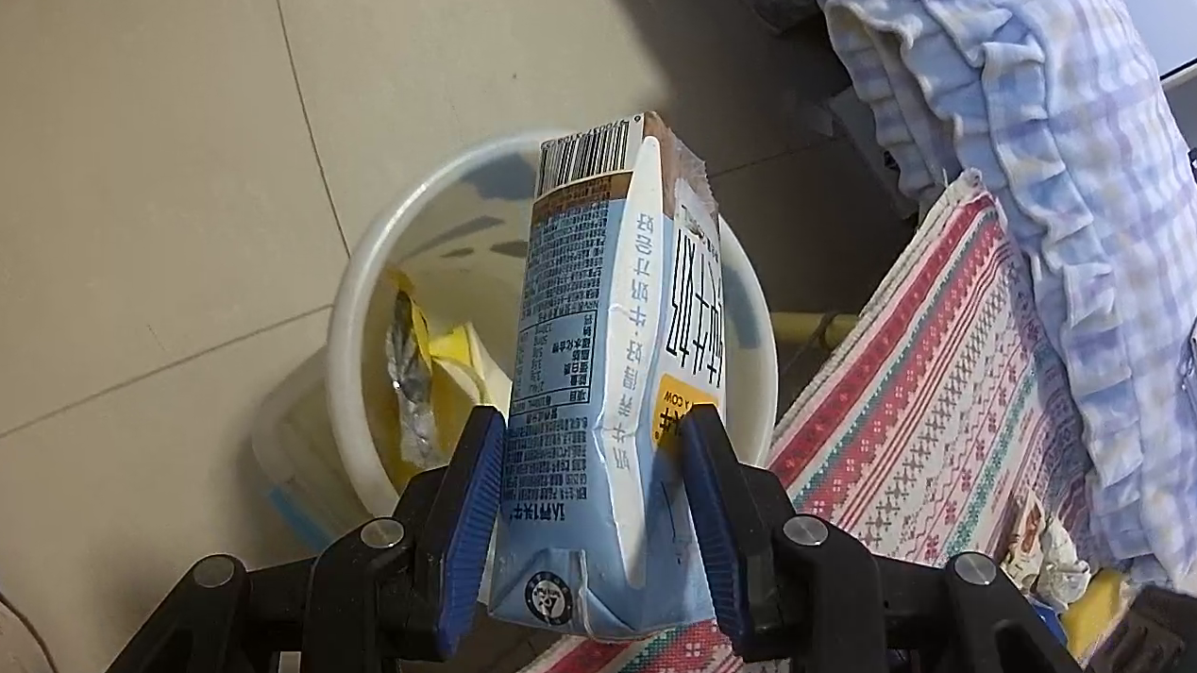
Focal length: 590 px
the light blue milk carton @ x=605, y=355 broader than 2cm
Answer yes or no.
Yes
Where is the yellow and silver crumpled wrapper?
It is inside the white round bin.
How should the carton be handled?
Grip its sides gently, without crushing it.
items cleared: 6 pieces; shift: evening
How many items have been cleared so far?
6 pieces
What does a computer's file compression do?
It encodes data in a way that takes up less storage space.
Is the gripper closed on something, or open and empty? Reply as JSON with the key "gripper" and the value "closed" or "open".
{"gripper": "closed"}
